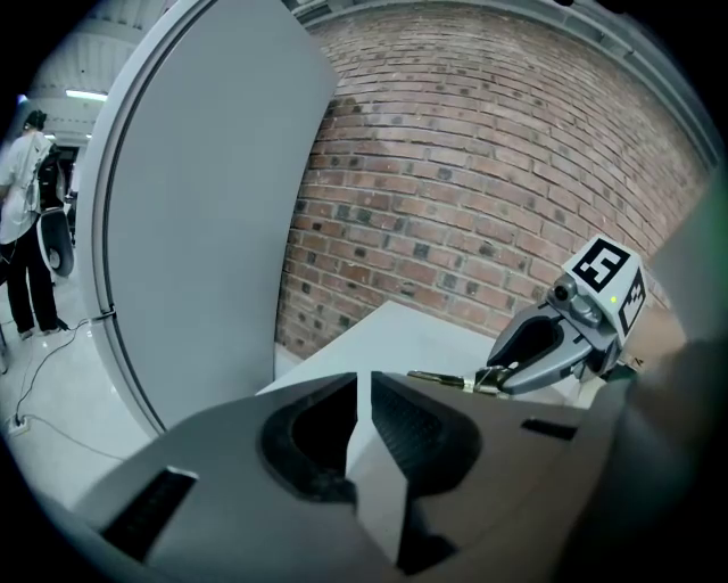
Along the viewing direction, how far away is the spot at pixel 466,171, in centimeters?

38.6 cm

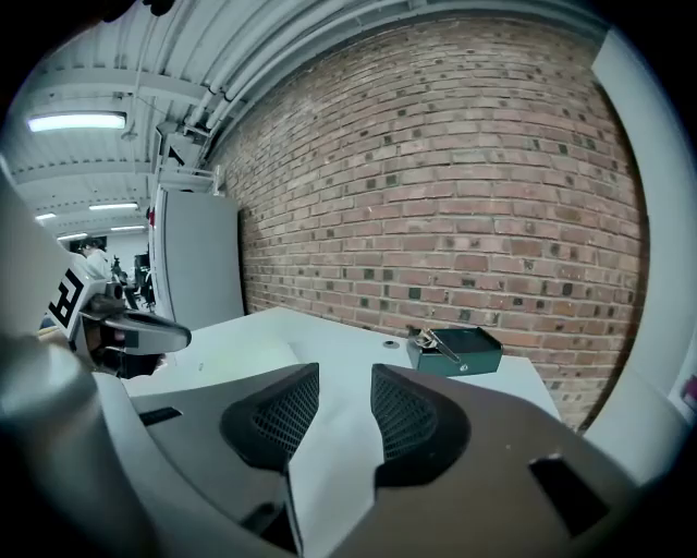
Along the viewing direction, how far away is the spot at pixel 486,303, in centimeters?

43.6 cm

